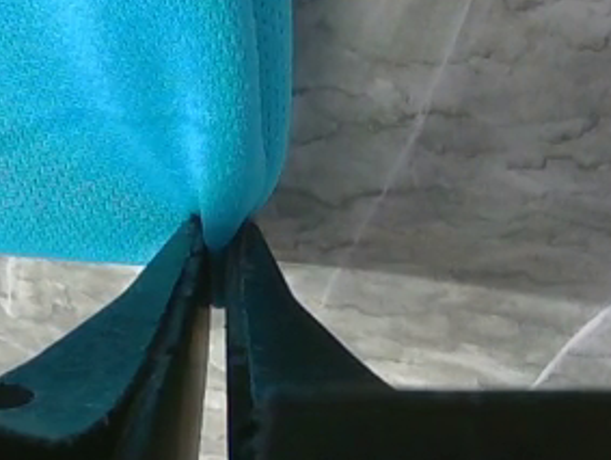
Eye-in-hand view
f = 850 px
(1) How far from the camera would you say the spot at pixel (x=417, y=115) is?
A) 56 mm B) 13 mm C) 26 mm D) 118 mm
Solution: D)
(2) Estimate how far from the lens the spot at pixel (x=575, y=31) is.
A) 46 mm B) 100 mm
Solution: B)
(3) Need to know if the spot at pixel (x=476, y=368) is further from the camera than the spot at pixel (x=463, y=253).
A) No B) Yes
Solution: B)
